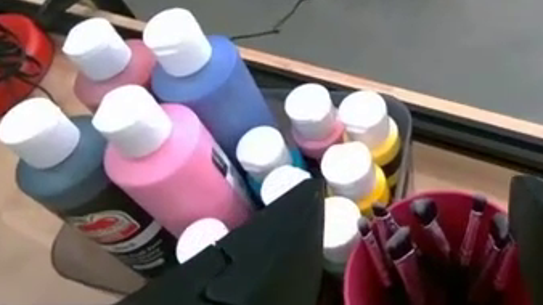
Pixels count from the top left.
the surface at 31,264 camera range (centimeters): 44.5
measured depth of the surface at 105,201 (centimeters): 29.2
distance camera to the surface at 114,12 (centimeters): 63.6
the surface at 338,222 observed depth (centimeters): 25.3
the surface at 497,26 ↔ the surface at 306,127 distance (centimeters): 142.2
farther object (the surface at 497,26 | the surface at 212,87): surface at 497,26
